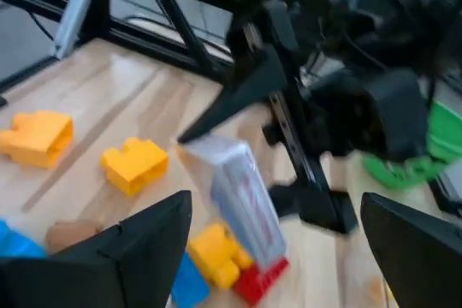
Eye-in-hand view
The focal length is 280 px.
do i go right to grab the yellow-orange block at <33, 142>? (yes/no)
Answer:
no
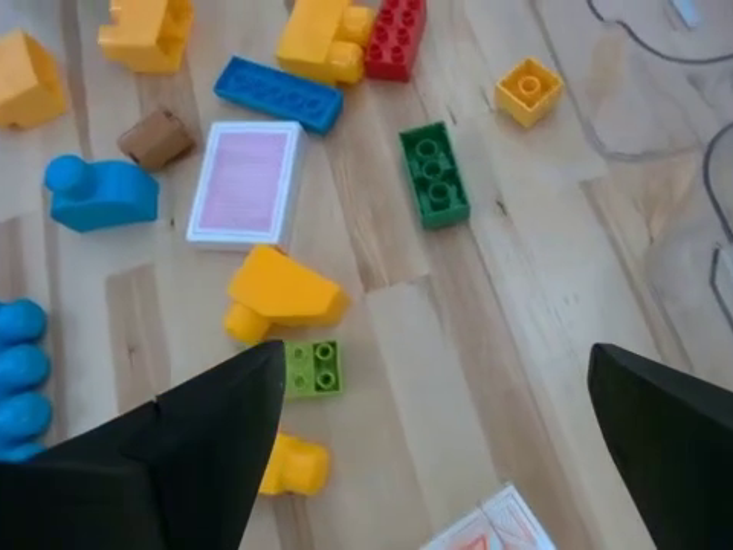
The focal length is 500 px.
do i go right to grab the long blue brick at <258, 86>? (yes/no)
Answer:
no
